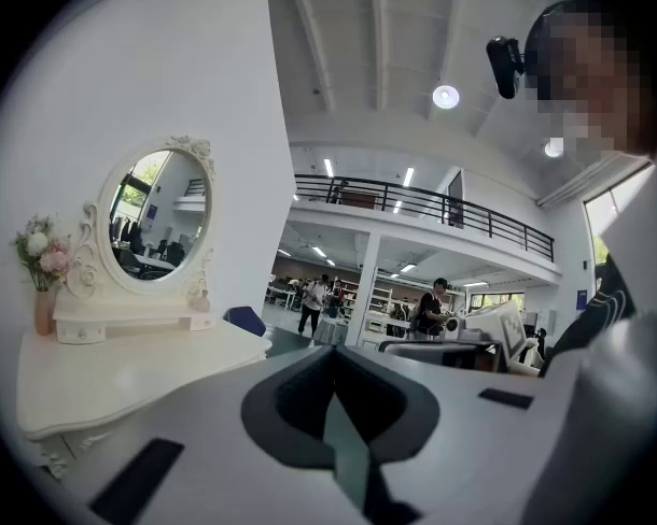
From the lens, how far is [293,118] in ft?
12.594

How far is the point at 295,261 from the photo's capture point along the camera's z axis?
21.102 ft

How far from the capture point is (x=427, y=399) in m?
0.042

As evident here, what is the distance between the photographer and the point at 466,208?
321.6 cm

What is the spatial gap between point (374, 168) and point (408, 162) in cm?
110.4

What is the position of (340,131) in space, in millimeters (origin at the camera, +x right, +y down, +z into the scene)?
(348, -3723, 3913)

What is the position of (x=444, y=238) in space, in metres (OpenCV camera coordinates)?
(2.394, -0.515, 2.946)

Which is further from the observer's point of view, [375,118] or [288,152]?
[375,118]

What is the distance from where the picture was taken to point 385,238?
10.965 ft

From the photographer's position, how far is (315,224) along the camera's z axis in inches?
144.07

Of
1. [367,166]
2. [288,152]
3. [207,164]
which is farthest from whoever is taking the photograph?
[367,166]

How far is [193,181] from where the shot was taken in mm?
603

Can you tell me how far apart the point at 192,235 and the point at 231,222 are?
0.263m

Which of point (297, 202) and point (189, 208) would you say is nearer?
point (189, 208)

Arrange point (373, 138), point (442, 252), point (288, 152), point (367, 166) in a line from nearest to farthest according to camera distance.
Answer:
1. point (288, 152)
2. point (442, 252)
3. point (373, 138)
4. point (367, 166)

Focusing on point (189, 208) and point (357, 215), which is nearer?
point (189, 208)

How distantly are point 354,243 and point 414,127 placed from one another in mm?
3574

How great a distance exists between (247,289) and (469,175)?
19.037ft

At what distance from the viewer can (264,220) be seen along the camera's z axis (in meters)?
1.233

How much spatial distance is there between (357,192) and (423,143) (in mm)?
2436

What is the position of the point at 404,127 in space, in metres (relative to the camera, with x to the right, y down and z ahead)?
(1.980, -3.565, 3.341)

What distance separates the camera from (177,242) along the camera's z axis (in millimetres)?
599

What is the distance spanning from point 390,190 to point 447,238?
1.731m
